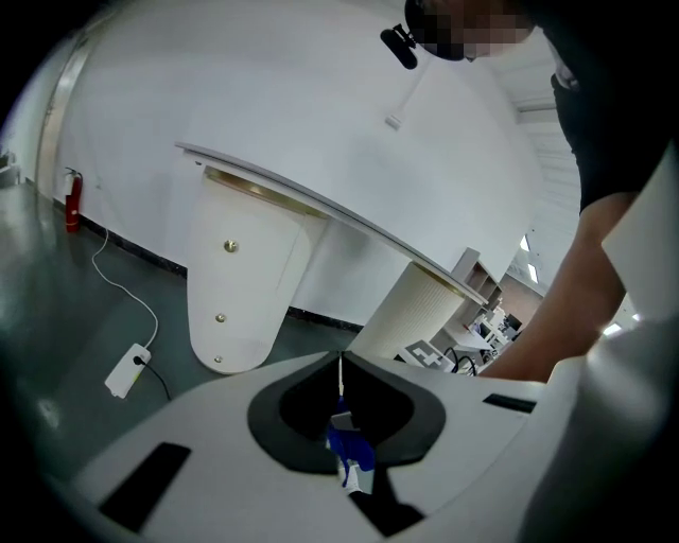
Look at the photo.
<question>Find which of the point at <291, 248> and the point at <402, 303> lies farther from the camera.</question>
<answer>the point at <402, 303></answer>
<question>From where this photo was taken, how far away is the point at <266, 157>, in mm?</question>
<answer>about 624mm</answer>
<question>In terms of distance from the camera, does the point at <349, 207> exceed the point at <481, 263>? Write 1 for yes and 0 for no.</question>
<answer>0</answer>
